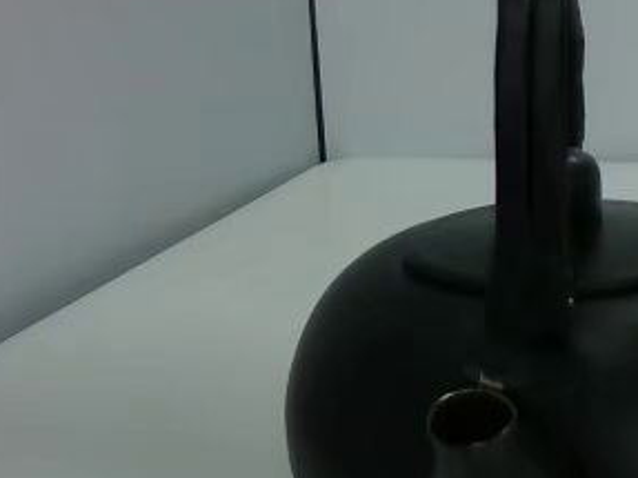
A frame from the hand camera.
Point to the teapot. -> (605,445)
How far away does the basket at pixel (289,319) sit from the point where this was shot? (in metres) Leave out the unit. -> Not in frame.
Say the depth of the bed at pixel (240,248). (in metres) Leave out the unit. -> No bed visible.
